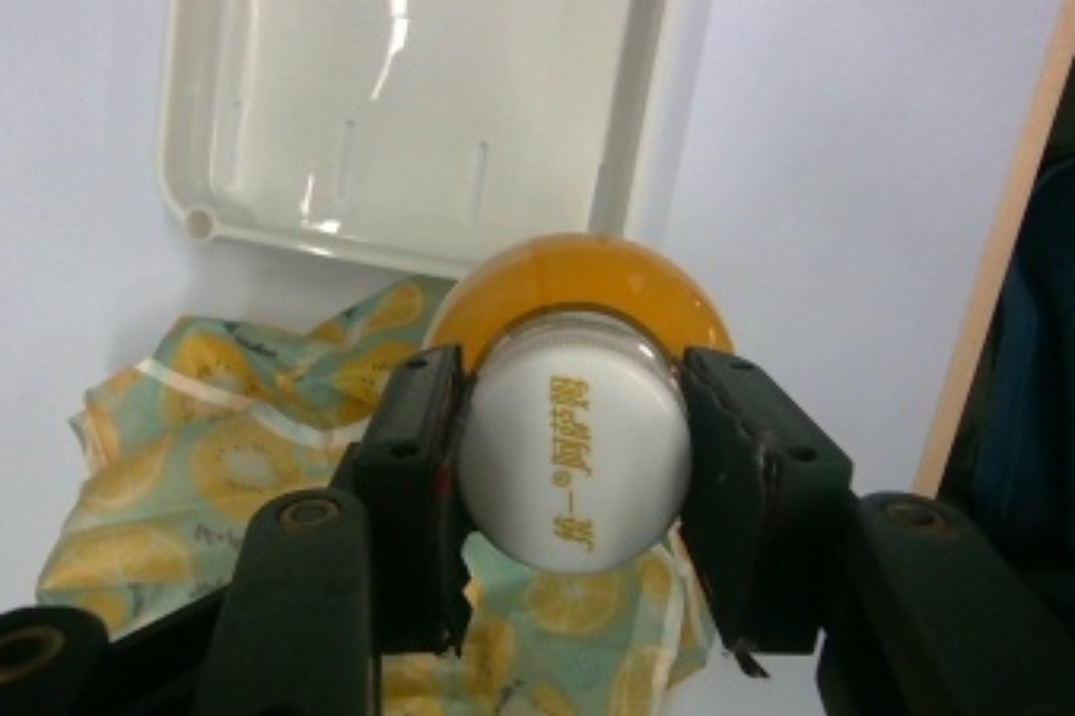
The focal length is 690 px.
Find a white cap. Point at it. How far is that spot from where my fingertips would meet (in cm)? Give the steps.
Where the fingertips would meet: pixel (570, 394), depth ≈ 11.2 cm
White cap: pixel (577, 440), depth ≈ 9.1 cm
Forward = object depth - fingertip depth = 9.1 - 11.2 = -2.1 cm
Right of the fingertips ≈ -0.1 cm
Down from the fingertips ≈ 0.6 cm
Total distance = √(forward² + right² + down²) = √((-2.1)² + (-0.1)² + 0.6²) = 2.2 cm
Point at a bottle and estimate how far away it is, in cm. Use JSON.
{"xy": [577, 316], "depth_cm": 10.5}
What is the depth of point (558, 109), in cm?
30.8
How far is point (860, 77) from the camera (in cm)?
29.6
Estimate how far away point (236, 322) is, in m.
0.289
